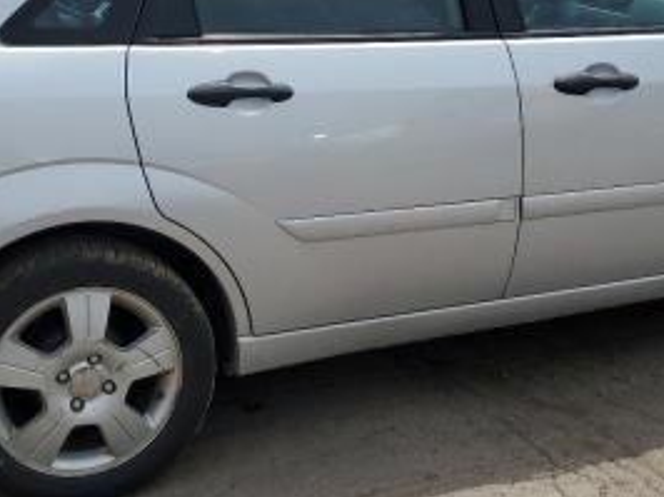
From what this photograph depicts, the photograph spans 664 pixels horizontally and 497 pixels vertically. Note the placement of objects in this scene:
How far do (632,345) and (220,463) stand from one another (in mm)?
1487

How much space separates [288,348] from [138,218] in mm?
595

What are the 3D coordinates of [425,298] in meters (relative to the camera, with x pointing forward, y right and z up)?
(3.59, 0.25, -0.13)

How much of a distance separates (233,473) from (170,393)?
1.13 feet

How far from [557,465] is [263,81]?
130 cm

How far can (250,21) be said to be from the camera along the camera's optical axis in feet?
10.7

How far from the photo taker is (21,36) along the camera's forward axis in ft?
10.0

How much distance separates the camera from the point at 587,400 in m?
3.96

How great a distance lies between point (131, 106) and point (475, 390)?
1.51 m

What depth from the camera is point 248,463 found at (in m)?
3.60

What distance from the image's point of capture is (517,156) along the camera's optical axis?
3498mm

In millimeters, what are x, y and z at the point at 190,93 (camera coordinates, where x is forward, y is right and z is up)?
(3136, -335, 367)

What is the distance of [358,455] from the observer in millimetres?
3639

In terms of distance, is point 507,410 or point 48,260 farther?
point 507,410

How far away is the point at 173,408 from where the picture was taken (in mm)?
3347

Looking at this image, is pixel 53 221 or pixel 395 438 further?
pixel 395 438

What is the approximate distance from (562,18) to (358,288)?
938 millimetres

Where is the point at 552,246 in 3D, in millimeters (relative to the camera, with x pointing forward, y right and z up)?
(3663, 606, 8)

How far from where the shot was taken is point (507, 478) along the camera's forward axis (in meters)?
3.51

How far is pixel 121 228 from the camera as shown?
3.18 metres

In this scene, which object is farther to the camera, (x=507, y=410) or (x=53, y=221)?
(x=507, y=410)
